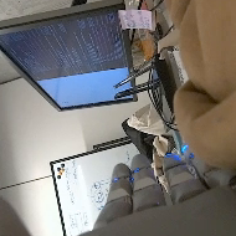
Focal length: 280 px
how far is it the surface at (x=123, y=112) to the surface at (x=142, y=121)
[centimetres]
101.8
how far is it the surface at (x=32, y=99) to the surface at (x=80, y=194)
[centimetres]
97.0
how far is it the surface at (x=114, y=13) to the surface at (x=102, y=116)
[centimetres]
176.6
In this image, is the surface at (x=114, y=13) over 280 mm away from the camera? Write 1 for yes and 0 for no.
1
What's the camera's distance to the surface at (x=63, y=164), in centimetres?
208.3
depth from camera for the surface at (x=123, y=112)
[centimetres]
241.2
